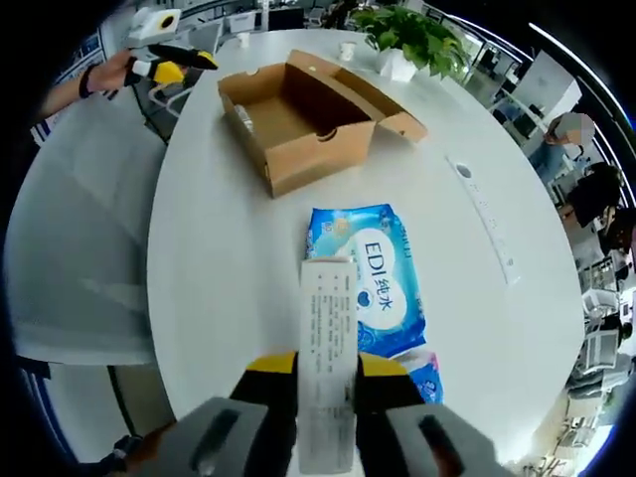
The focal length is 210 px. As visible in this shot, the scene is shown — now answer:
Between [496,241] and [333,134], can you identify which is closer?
[333,134]

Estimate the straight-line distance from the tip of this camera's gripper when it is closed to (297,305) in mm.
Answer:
111

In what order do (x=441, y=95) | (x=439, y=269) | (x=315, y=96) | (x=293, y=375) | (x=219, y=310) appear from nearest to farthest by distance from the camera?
(x=293, y=375) → (x=219, y=310) → (x=439, y=269) → (x=315, y=96) → (x=441, y=95)

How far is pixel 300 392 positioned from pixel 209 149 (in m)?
0.388

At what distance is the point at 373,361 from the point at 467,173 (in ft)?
1.469

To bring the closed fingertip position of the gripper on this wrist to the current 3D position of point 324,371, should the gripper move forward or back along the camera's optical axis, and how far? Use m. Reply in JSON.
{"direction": "back", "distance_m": 0.045}

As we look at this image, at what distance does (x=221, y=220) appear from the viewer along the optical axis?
10.00 inches

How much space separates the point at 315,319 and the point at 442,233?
0.277m

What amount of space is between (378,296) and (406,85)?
69.1cm

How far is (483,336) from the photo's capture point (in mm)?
239

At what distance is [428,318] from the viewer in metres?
0.241

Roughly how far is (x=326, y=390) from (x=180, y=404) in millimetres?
239

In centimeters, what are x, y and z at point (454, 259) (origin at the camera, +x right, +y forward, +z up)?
(19.2, 27.5, -0.6)

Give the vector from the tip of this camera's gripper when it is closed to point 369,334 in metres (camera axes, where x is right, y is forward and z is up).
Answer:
(0.031, 0.071, -0.024)

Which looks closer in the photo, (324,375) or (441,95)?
(324,375)

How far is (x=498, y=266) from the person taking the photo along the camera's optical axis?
0.284 meters

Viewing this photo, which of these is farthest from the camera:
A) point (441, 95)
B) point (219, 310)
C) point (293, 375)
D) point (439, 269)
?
point (441, 95)

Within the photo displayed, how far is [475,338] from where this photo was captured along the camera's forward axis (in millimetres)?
237

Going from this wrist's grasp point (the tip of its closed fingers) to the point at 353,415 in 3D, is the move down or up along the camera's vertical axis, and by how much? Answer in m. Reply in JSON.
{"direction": "down", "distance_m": 0.017}

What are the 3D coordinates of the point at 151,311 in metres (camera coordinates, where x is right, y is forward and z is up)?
(-0.233, 0.198, -0.074)

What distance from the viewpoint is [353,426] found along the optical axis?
0.072m

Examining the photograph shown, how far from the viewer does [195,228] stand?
0.246 meters

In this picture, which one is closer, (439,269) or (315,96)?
(439,269)

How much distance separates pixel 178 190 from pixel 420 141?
1.535ft

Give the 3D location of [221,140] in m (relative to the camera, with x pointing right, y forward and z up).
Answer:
(-0.195, 0.306, 0.212)

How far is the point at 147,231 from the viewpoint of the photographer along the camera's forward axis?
251mm

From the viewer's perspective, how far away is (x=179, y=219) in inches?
9.74
